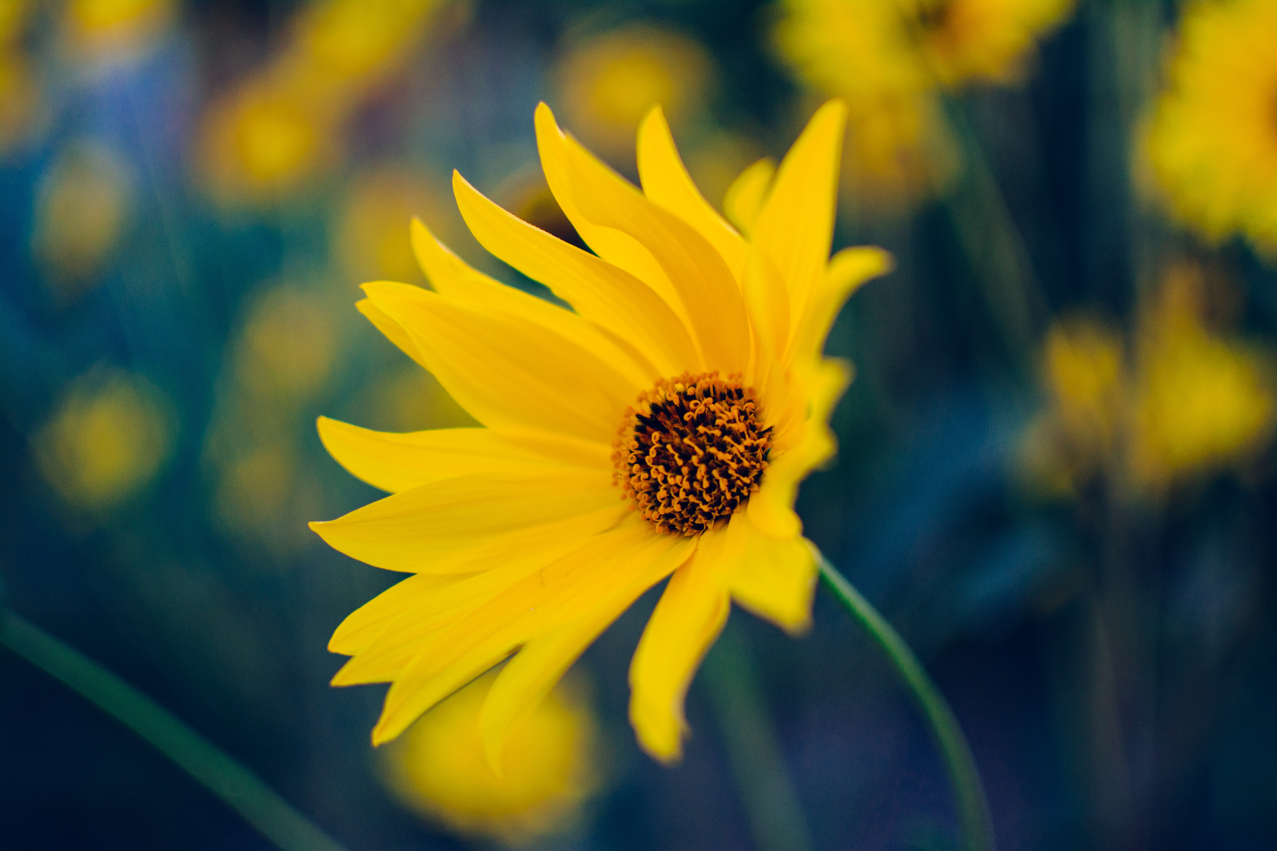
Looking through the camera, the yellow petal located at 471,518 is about ninety-three millimetres away.
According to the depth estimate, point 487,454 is ninety-five millimetres from the camera.
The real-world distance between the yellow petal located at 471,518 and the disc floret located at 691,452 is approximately twenty-two millimetres.
